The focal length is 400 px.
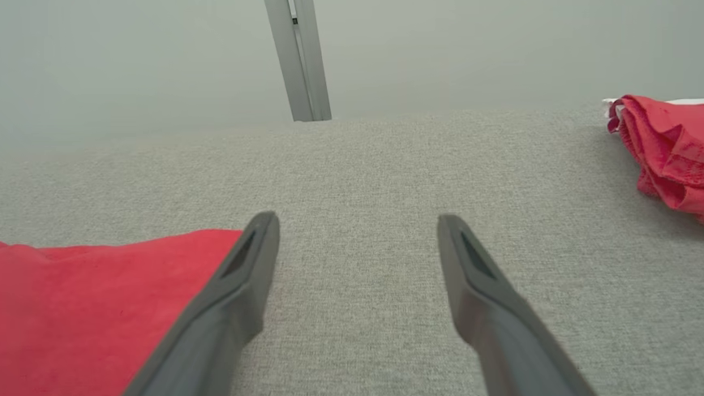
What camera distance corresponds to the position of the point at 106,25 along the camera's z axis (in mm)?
678

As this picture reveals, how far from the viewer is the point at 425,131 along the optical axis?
382 mm

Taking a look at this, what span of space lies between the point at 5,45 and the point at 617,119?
3.165 ft

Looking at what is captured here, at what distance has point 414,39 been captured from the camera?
2.179 feet

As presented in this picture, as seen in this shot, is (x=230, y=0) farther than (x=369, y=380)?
Yes

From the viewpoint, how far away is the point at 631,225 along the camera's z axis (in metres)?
0.24

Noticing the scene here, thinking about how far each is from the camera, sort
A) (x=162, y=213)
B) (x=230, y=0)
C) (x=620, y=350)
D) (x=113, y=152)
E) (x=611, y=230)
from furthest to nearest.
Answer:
(x=230, y=0)
(x=113, y=152)
(x=162, y=213)
(x=611, y=230)
(x=620, y=350)

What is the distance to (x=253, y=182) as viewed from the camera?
1.104ft

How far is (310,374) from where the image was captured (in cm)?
19.3

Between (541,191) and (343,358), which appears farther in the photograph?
(541,191)

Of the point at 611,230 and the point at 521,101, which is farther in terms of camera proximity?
the point at 521,101

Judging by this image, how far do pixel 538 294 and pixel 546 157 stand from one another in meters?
0.14

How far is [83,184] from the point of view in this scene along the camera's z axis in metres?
0.39

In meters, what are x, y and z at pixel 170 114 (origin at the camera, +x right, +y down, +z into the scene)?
(-0.352, -0.161, 0.766)

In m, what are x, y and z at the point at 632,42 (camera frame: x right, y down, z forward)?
(0.453, -0.251, 0.640)

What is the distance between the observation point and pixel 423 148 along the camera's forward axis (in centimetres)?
35.1

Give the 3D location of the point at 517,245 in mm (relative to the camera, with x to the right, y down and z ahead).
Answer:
(99, 29, 241)

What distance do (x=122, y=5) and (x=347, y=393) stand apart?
74.2 cm

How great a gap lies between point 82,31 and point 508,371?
0.86 m

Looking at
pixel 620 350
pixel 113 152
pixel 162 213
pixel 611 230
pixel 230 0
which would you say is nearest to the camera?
pixel 620 350

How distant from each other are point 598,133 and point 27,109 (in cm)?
97.7

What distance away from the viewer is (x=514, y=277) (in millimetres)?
222

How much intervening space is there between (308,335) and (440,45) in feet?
1.93
